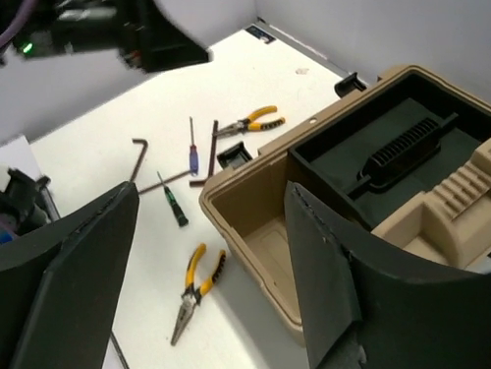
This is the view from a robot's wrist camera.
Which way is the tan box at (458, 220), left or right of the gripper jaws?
right
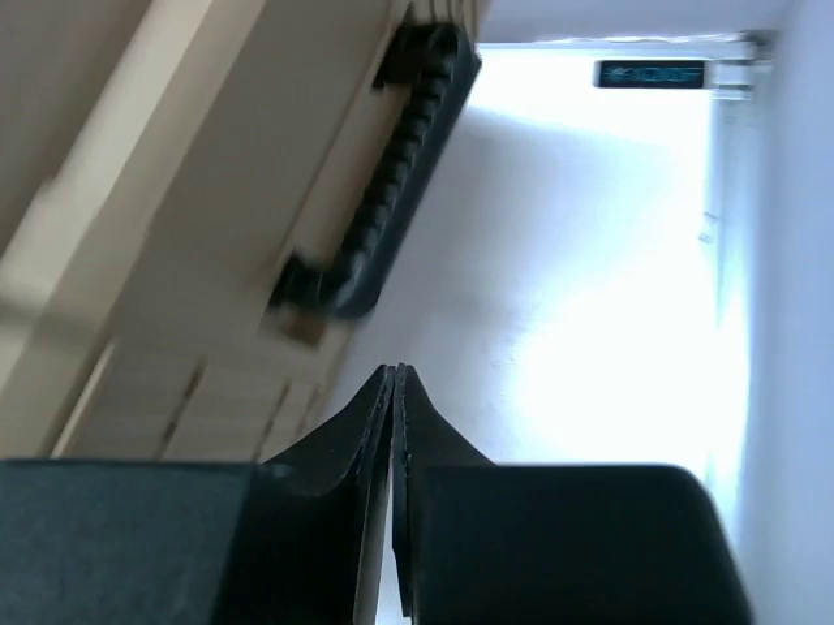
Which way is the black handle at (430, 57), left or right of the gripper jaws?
right
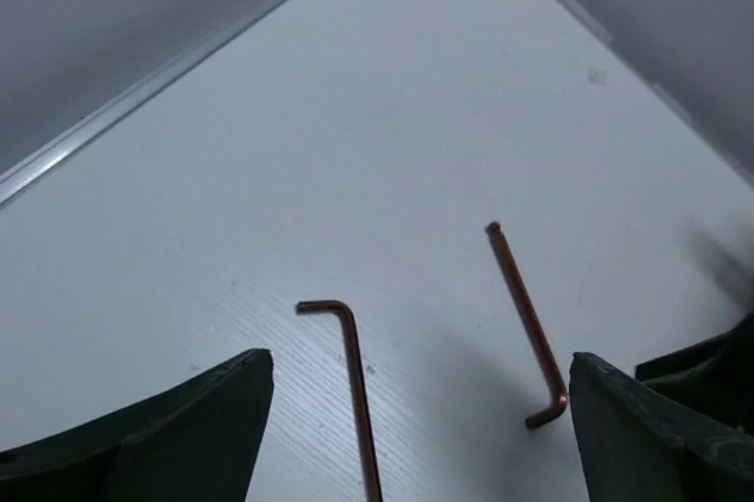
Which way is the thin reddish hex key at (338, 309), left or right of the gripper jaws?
left
